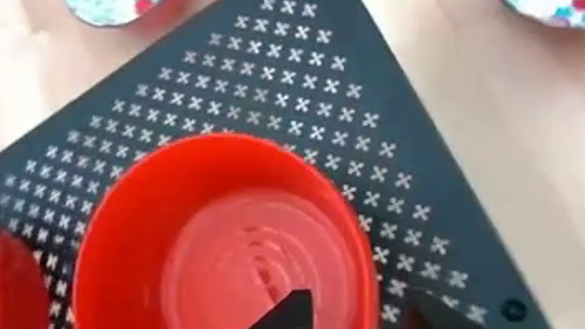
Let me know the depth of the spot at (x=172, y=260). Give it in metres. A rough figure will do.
0.24 metres from the camera.

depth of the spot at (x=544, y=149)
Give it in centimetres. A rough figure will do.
It's roughly 36 centimetres from the lens.

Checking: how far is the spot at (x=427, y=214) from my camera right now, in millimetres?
It's roughly 230 millimetres from the lens.

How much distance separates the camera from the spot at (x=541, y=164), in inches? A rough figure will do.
Its depth is about 14 inches.

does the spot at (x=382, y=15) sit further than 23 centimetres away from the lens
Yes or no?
yes

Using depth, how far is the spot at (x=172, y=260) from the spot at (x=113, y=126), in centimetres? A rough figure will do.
Close to 9 centimetres.

